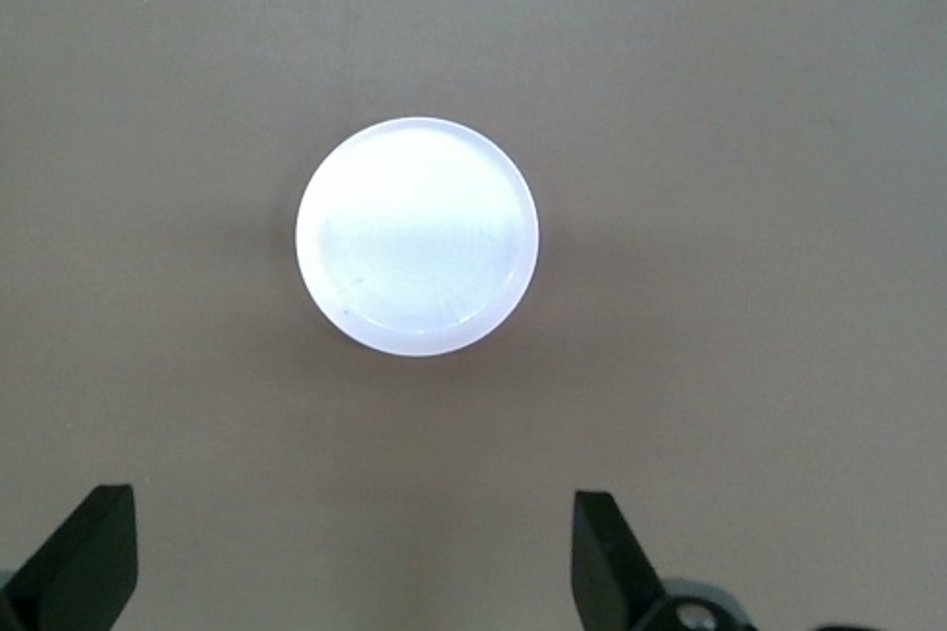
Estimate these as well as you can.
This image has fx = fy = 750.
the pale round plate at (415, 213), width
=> around 184 mm
